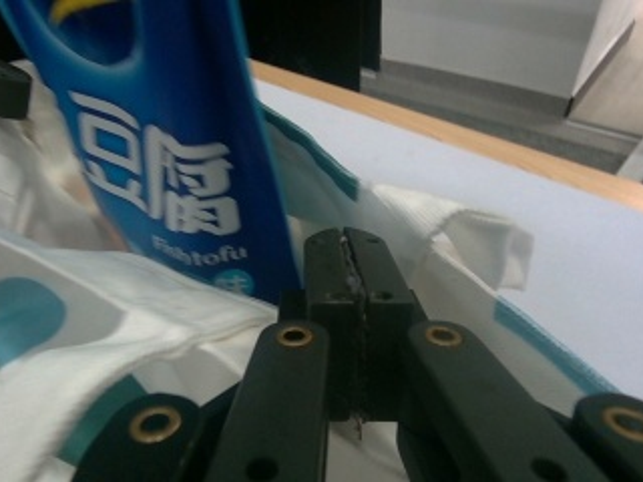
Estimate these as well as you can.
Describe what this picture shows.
A dark gripper with its jaws closed is over white fabric with teal patches, next to a blue snack packet on a pale table with a wooden edge.
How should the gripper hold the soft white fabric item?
Pinch a raised fold or edge.
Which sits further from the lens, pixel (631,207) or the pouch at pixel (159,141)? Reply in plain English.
Pixel (631,207), I'd say.
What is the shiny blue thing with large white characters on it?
It is a packet of food labelled as fish tofu.
